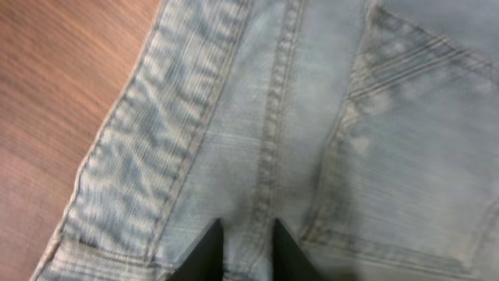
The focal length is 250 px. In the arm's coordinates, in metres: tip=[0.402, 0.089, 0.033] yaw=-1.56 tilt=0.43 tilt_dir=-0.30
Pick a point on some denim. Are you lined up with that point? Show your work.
Denim: pixel (304, 113)
Where the gripper would land: (238, 202)
Offset right in the picture ≈ 0.035 m
Offset up in the picture ≈ 0.047 m
Picture right, in the arm's axes = (cos(yaw), sin(yaw)) = (cos(-1.56), sin(-1.56)) = (0.011, -1.000)
Picture up, in the arm's axes = (-sin(yaw), cos(yaw)) = (1.000, 0.011)
Move = offset right × picture right + offset up × picture up = 0.035 × (0.011, -1.000) + 0.047 × (1.000, 0.011) = (0.047, -0.034) m
New position = tip + move = (0.402, 0.089) + (0.047, -0.034) = (0.449, 0.055) m
Distance to move = √(0.047² + (-0.034)²) = 0.058 m
Lined up (within 0.02 m)? 0.058 ≥ 0.02, so no
